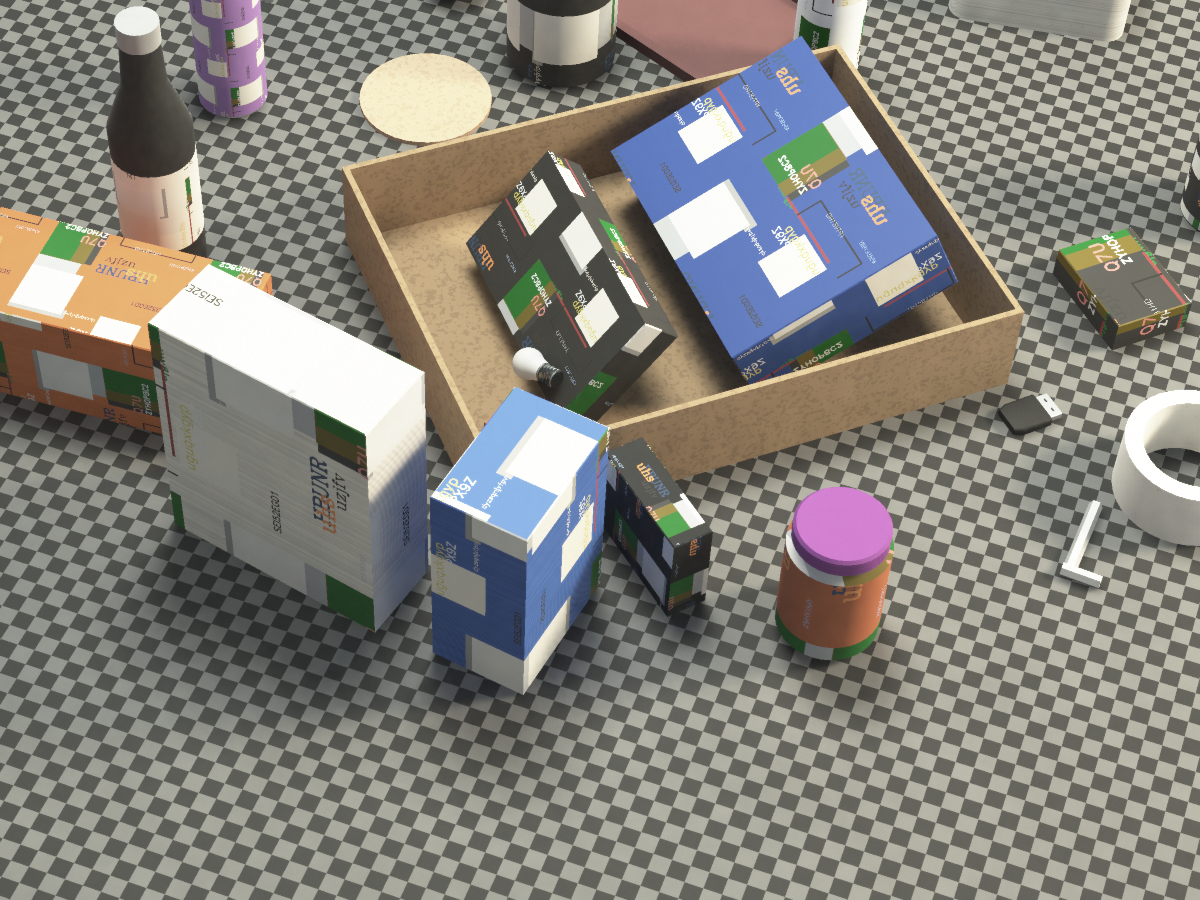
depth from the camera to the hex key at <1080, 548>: 1.77 metres
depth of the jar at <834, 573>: 1.64 metres
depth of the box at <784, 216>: 1.85 metres
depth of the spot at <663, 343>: 1.79 metres
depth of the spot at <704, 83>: 1.96 metres
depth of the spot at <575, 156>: 1.97 metres
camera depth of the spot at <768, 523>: 1.78 metres
